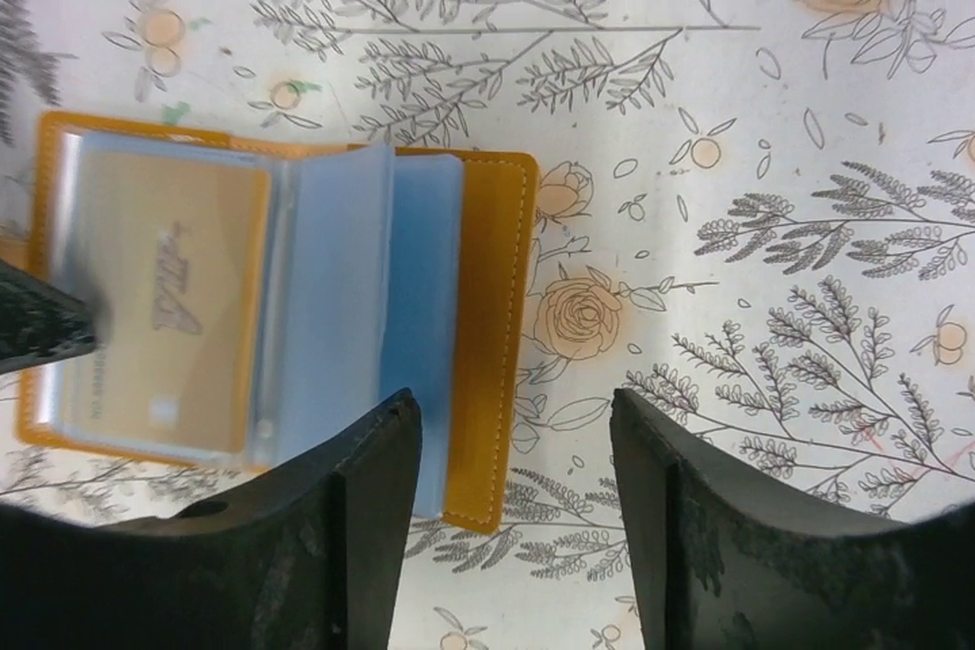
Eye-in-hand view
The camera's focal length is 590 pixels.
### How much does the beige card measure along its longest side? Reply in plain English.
Somewhere around 8.7 centimeters.

